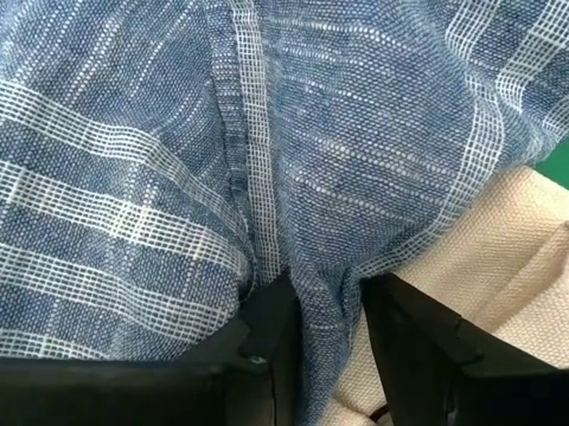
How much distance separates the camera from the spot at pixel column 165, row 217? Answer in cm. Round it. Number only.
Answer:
8
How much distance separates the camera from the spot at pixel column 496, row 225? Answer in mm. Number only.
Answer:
99
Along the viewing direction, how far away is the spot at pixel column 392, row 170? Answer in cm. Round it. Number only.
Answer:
8
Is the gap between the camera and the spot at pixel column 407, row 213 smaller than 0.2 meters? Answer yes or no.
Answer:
Yes.
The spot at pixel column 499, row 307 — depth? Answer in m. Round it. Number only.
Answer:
0.10
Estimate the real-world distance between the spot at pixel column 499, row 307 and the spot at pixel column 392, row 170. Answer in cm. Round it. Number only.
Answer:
5
